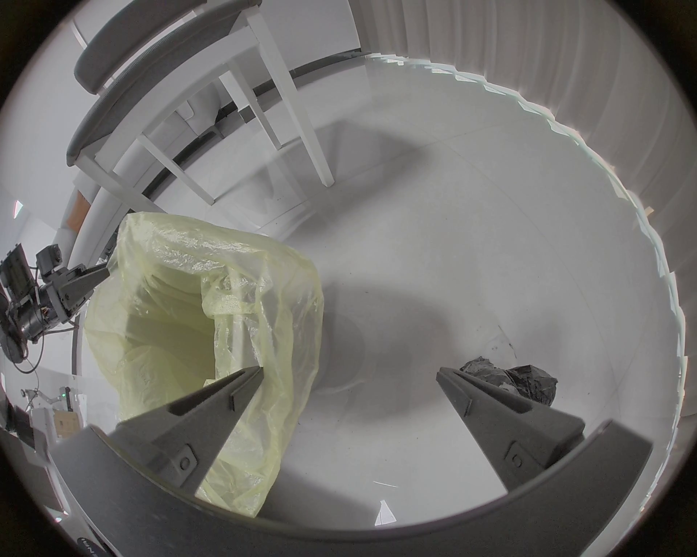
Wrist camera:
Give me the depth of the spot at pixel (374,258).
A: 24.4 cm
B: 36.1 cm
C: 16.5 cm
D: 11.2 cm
B: 36.1 cm
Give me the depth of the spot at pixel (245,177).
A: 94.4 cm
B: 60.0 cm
B: 60.0 cm
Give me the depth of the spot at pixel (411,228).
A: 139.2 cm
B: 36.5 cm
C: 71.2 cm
B: 36.5 cm
